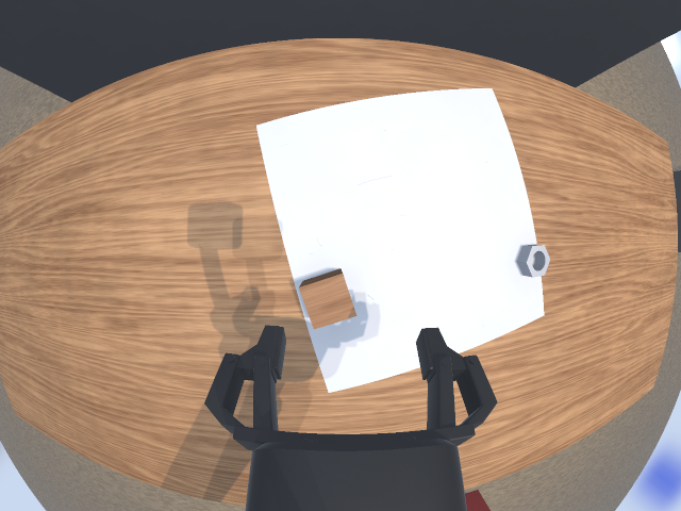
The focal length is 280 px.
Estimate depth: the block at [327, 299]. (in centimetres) Approximately 20.9 centimetres.
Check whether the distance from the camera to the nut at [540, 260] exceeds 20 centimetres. Yes.
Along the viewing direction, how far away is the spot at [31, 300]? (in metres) Approximately 0.227 metres.
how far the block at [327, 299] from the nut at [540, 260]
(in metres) Approximately 0.229 metres.
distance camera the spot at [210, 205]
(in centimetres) Approximately 23.6 centimetres.
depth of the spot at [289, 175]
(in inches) Approximately 9.3 inches.
